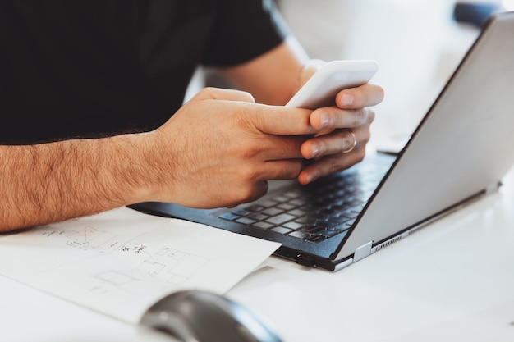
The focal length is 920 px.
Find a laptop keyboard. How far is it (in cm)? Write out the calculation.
Position in the image: (313, 206)
Edges: (217, 216), (388, 166)
Apparent size = √((388 - 217)² + (216 - 166)²) = 178 px
Real size ≈ 19.1 cm
Depth = focal length × real size / apparent size = 920 × 19.1 / 178 = 98.7 cm
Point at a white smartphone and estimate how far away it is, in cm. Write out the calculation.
Position in the image: (332, 83)
Edges: (286, 106), (374, 61)
Apparent size = √((374 - 286)² + (106 - 61)²) = 99 px
Real size ≈ 9.9 cm
Depth = focal length × real size / apparent size = 920 × 9.9 / 99 = 92.0 cm
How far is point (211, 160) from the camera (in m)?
0.945
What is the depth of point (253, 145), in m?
0.938
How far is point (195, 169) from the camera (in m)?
0.947
